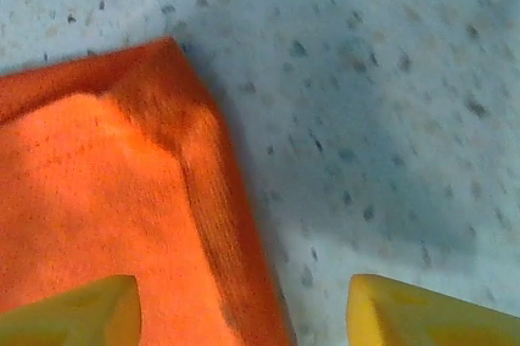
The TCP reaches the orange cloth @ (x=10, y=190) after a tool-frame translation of 6.0cm left, 0.2cm up and 3.3cm forward.
